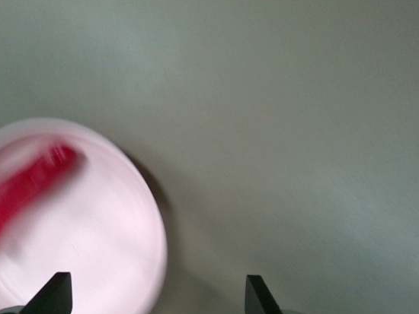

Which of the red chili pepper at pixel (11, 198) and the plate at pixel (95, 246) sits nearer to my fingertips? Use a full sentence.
Between the red chili pepper at pixel (11, 198) and the plate at pixel (95, 246), the end effector is closest to the plate.

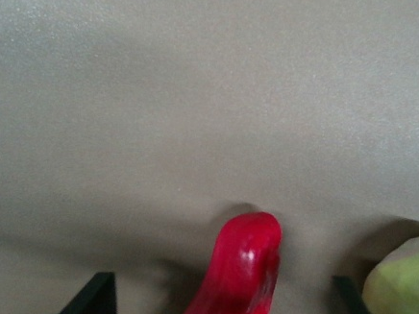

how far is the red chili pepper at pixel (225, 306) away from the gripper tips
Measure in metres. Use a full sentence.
The straight-line distance between the gripper tips and the red chili pepper at pixel (225, 306) is 0.019 meters.

